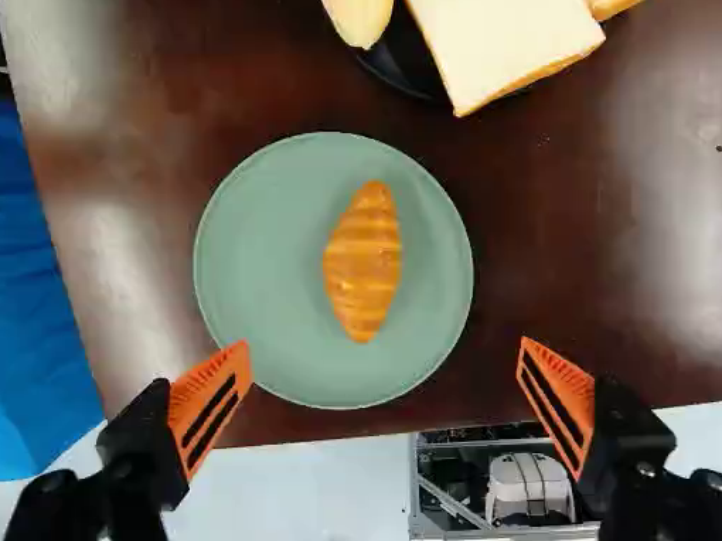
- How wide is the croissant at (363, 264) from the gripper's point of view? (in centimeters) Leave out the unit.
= 6.6
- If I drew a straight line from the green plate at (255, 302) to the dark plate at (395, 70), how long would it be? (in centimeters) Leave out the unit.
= 24.4
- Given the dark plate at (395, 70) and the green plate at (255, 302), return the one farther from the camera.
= green plate
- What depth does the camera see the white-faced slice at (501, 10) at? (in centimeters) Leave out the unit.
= 23.6
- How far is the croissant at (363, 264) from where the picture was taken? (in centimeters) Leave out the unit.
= 27.4
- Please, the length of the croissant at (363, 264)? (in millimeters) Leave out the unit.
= 138
